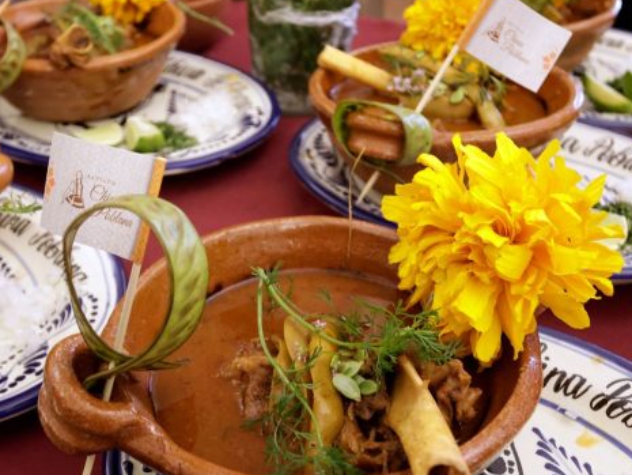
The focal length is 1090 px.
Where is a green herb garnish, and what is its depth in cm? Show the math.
Pixel: (345, 369)
Endpoints: (267, 453), (400, 304)
Span in pixels = sqrt((400 - 267)^2 + (453 - 304)^2) = 200 px
True span: about 8.0 cm
Distance = focal length * true span / span in pixels = 1090 * 8.0 / 200 = 43.6 cm
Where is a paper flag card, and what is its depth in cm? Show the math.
Pixel: (97, 185)
Endpoints: (52, 146), (146, 238)
Span in pixels = sqrt((146 - 52)^2 + (238 - 146)^2) = 132 px
True span: about 5.1 cm
Distance = focal length * true span / span in pixels = 1090 * 5.1 / 132 = 42.1 cm
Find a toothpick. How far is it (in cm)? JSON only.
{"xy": [109, 383], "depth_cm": 41.5}
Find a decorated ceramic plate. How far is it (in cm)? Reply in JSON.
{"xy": [171, 101], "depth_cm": 83.7}
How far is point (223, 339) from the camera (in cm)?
49.4
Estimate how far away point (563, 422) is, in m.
0.500
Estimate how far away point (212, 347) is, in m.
0.490
